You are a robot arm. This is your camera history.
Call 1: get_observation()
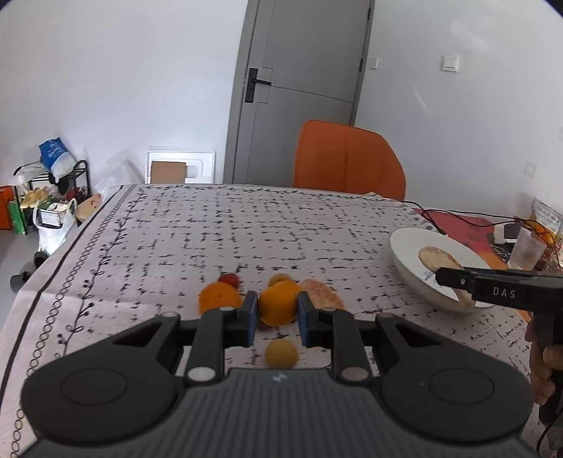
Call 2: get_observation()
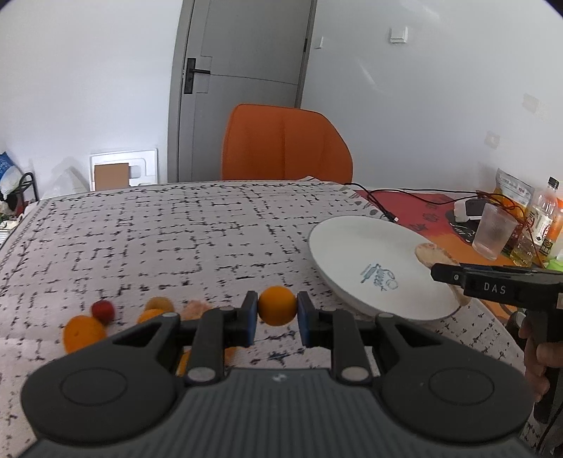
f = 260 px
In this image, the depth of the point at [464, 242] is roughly 0.47 m.
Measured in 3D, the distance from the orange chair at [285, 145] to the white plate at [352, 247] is 0.59 m.
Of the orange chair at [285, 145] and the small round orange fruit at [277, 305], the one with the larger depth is the orange chair.
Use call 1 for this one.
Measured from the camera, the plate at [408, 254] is 0.38 m away.
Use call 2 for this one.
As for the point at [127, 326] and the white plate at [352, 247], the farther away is the white plate at [352, 247].
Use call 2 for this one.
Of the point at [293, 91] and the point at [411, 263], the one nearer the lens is the point at [411, 263].
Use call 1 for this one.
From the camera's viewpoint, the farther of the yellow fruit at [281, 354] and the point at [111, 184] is the point at [111, 184].
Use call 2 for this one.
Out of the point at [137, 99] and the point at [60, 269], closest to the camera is the point at [60, 269].
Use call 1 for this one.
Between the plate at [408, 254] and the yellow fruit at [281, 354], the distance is 0.29 m.
